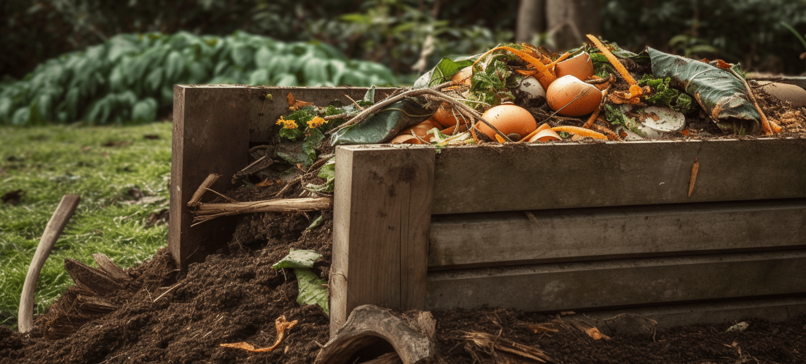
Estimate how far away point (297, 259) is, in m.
1.853
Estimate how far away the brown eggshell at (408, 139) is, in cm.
195.2
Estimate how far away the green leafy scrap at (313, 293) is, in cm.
184.7
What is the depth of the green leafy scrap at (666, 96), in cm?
225.2
